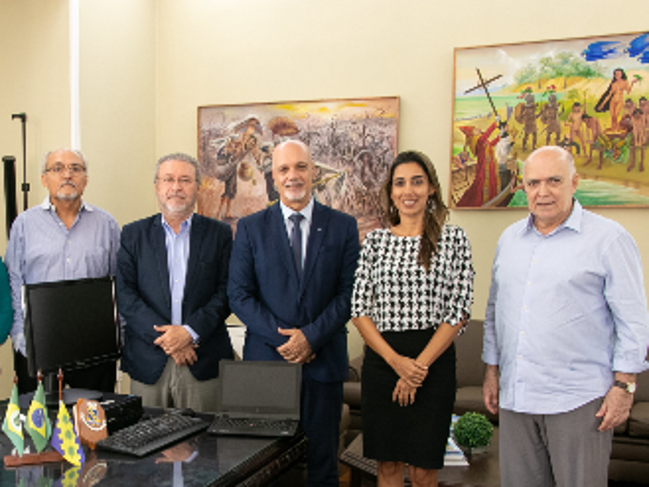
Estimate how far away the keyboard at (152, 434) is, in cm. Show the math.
Opposite edges: (97, 445), (207, 423)
Physical size ≈ 35.0 cm
Size in pixels = √((207 − 97)² + (445 − 423)²) = 112 px
Focal length ≈ 810 px
Distance from the camera = focal length × physical size / size in pixels = 810 × 35.0 / 112 = 253.1 cm
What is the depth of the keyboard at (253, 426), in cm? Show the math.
Opposite edges: (210, 425), (298, 429)
Physical size ≈ 28.6 cm
Size in pixels = √((298 − 210)² + (429 − 425)²) = 88 px
Distance from the camera = focal length × physical size / size in pixels = 810 × 28.6 / 88 = 263.2 cm
